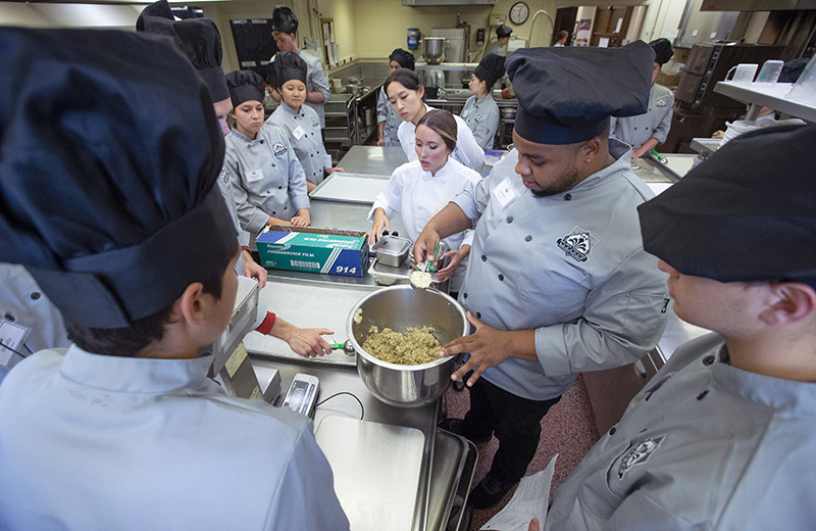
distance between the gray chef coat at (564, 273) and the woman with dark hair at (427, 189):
1.0 m
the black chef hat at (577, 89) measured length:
0.3 m
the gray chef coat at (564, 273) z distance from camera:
1.1 m
